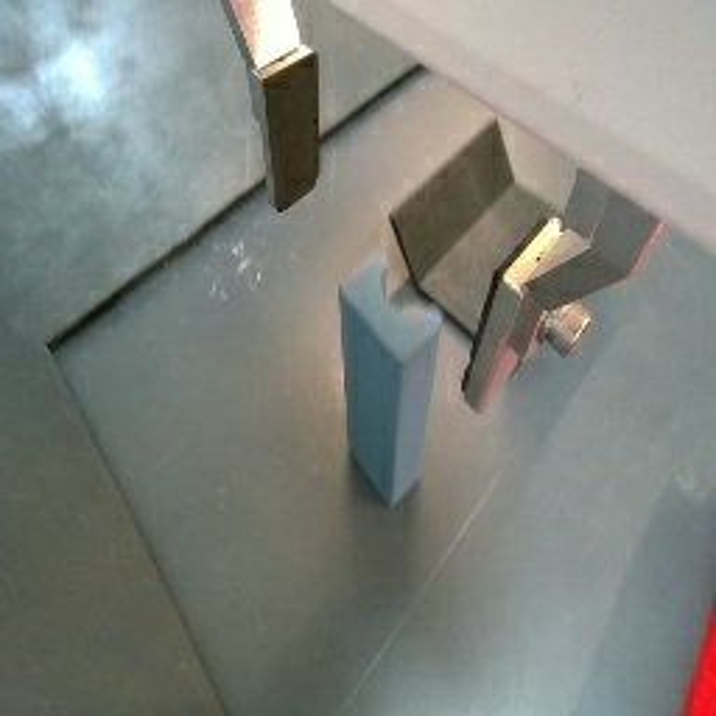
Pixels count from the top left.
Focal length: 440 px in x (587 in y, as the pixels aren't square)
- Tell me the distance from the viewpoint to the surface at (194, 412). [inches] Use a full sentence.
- The distance between the lens and the surface at (194, 412) is 10.6 in.
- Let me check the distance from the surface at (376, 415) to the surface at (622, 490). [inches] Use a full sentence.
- Going straight from the surface at (376, 415) to the surface at (622, 490) covers 5.8 in.
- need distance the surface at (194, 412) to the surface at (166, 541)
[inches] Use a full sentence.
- Measured in 3D, the distance from the surface at (194, 412) to the surface at (166, 541) is 2.4 in.
